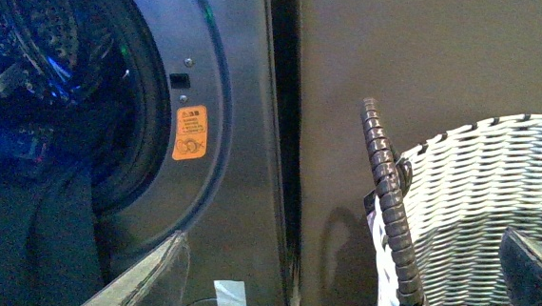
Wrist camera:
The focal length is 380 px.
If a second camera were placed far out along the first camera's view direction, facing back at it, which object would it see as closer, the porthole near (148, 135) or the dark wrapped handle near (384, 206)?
The porthole.
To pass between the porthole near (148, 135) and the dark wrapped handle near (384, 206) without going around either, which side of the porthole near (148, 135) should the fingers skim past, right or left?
Right.
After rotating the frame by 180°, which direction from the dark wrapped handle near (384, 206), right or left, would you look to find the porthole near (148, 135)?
Right.
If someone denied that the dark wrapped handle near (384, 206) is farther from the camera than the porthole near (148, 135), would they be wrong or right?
Right.
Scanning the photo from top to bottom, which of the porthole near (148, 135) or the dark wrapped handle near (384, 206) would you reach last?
The dark wrapped handle.
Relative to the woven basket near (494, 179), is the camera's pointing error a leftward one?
Yes.
